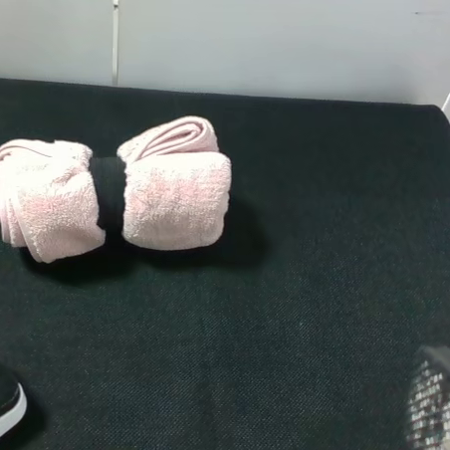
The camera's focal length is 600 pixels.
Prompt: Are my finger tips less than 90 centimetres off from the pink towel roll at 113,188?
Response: yes

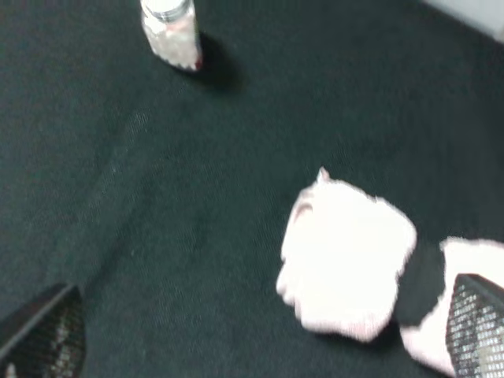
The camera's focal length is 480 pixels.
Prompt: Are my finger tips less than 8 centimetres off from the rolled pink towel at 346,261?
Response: no

